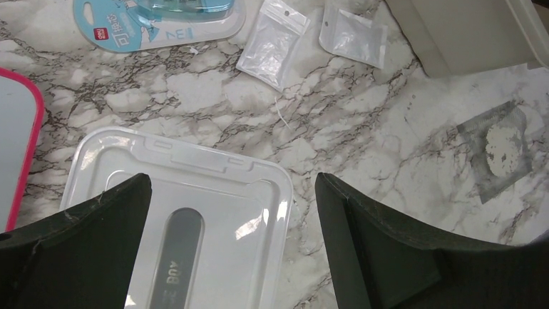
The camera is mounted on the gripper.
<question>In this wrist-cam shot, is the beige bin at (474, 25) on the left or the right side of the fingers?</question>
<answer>Should be right.</answer>
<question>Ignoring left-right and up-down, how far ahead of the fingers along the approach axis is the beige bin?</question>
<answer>Roughly 220 mm ahead of the tips.</answer>
